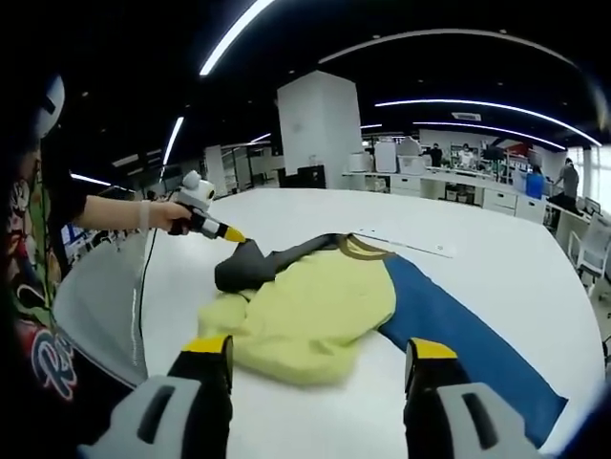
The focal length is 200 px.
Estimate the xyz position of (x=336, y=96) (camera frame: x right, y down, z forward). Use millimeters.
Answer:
(315, -2400, 2599)

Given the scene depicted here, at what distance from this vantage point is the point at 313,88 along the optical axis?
2.399m

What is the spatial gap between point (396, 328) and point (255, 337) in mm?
175

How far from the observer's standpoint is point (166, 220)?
1.112 ft

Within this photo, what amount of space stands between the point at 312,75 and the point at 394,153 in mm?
1829

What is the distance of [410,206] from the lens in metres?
0.804

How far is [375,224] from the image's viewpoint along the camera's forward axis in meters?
0.616

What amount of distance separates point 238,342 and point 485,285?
406 mm

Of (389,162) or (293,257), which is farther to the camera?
(389,162)

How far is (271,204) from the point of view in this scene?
108.7 centimetres

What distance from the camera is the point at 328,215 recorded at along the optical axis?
29.79 inches

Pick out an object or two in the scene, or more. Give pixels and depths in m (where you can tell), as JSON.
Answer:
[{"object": "thin white strip", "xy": [406, 245], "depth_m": 0.459}, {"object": "white table", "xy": [520, 263]}, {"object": "yellow garment", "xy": [315, 311], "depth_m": 0.272}, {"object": "person", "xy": [38, 287]}, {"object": "cable", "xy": [142, 284]}, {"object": "dark grey sleeve", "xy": [250, 266], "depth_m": 0.336}]

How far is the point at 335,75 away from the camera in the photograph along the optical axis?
2494 millimetres

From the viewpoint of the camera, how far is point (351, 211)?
0.781 meters

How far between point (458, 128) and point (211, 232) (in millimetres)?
6806

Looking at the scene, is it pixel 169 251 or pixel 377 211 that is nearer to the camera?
pixel 169 251

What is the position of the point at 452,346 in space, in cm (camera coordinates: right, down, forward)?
(16.5, 12.4, 18.2)

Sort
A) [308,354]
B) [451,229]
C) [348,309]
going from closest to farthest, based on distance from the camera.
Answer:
[308,354], [348,309], [451,229]
